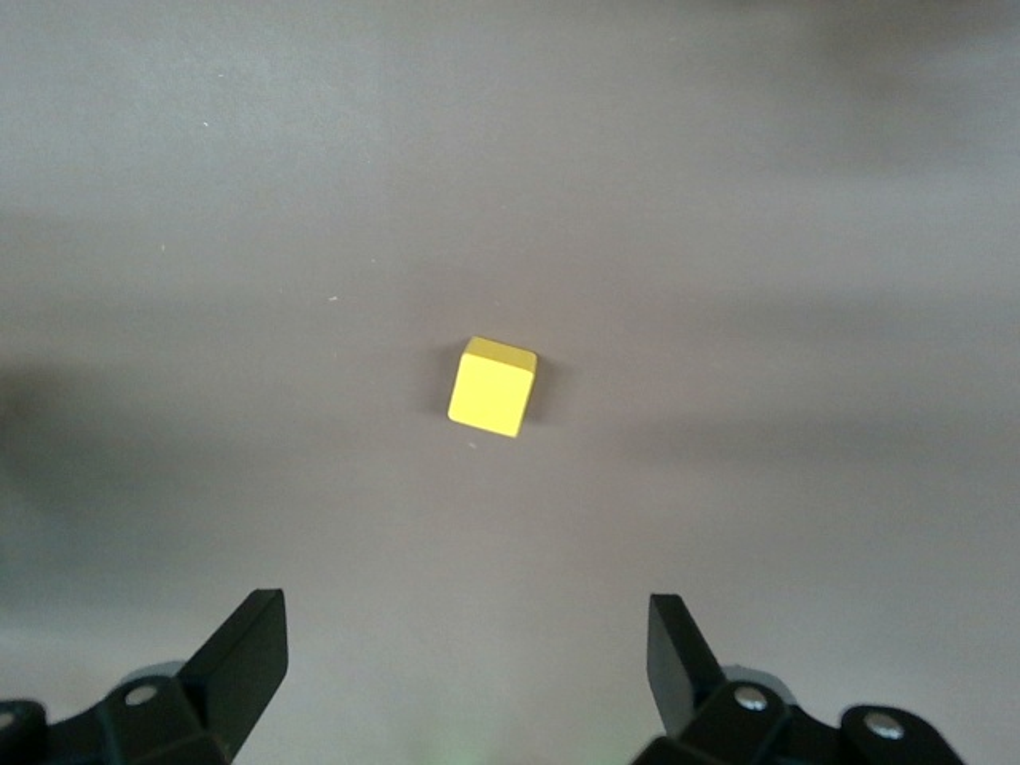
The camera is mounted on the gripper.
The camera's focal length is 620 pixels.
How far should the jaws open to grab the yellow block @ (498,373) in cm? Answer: 5.0
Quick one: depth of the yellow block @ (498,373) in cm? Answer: 41.3
